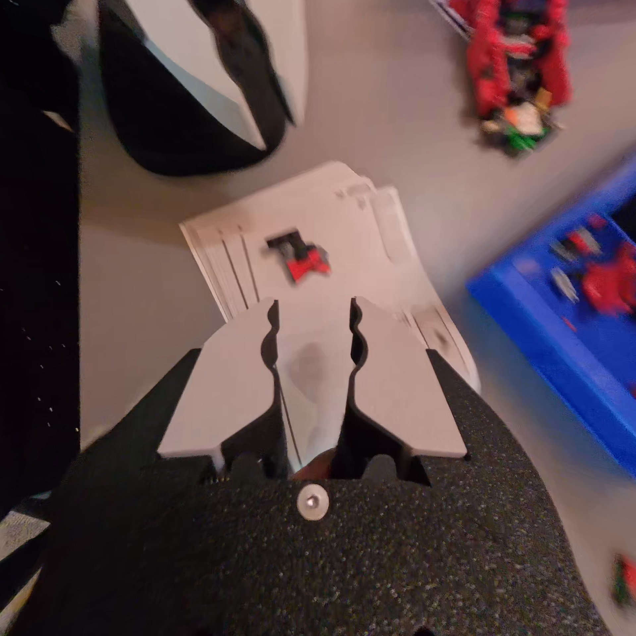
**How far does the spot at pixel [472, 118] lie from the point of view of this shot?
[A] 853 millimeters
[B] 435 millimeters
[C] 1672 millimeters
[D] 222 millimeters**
D

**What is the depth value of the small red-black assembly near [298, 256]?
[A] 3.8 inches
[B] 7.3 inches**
B

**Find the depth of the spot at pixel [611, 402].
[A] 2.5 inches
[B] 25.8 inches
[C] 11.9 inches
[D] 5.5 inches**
D

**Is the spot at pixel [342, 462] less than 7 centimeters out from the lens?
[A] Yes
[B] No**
B

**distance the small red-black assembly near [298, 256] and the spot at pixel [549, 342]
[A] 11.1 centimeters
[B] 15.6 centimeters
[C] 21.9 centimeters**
B

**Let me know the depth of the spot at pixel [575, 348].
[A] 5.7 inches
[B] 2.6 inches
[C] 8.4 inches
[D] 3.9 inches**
A

